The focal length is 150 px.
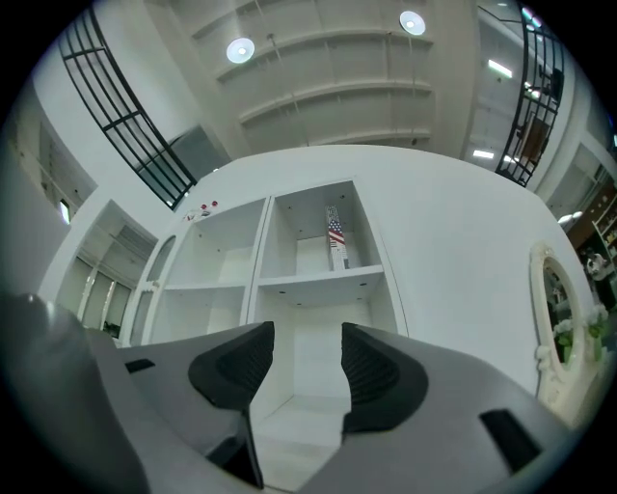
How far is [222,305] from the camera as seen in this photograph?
20.37 inches

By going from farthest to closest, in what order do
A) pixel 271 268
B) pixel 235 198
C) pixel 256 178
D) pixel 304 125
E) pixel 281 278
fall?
pixel 304 125
pixel 256 178
pixel 235 198
pixel 271 268
pixel 281 278

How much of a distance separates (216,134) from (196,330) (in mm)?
3952

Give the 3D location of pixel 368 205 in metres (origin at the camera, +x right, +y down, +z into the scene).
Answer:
(0.157, -0.113, 0.352)

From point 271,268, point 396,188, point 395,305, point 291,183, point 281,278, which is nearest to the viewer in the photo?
point 395,305

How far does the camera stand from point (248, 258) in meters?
0.701

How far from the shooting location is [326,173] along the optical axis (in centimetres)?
97.0

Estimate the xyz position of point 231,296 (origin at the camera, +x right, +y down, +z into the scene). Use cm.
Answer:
(-22.1, 13.9, 39.4)

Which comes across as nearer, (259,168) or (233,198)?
(233,198)

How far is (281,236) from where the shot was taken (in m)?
0.495

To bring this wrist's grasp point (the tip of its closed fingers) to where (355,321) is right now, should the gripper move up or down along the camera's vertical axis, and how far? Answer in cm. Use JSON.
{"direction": "down", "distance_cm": 17.8}

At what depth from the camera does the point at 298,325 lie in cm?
46.7

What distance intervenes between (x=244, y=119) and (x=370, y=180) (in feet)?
14.918

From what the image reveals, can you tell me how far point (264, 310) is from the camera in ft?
1.014

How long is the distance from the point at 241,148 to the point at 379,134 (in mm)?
4068

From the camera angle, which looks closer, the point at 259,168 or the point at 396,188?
the point at 396,188

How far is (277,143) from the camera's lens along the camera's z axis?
12.524 ft

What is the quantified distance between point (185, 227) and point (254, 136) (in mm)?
4512

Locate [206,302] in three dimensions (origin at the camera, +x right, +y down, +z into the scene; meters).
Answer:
(-0.401, 0.212, 0.503)

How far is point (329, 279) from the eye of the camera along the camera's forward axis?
0.278 m

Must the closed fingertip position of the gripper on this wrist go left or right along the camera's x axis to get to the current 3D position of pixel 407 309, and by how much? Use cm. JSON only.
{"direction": "right", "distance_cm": 17.3}

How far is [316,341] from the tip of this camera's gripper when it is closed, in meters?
0.403

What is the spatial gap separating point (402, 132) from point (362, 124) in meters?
1.353

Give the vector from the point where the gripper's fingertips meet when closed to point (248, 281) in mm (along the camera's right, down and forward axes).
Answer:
(-128, 20, 213)

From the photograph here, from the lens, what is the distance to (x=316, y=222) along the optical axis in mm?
577

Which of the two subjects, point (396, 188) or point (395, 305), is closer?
point (395, 305)

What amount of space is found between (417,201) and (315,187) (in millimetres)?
573
